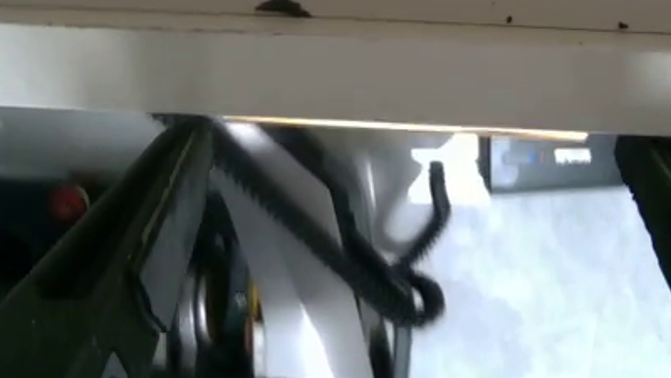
From where the camera stands, is the spot at (x=452, y=357) or the spot at (x=442, y=195) closer? Answer: the spot at (x=442, y=195)
From where the camera stands, is the spot at (x=537, y=264) or the spot at (x=292, y=267) closer? Answer: the spot at (x=292, y=267)
From where the camera stands, is the spot at (x=559, y=303) or the spot at (x=286, y=326) closer? Answer: the spot at (x=286, y=326)
From this vantage point, how far off is the spot at (x=51, y=167)? Answer in inches. Answer: ~18.8 inches
In three-dimensional space, how far apart are the spot at (x=292, y=267) and the spot at (x=442, y=195)? Answer in inches. Answer: ~12.5 inches
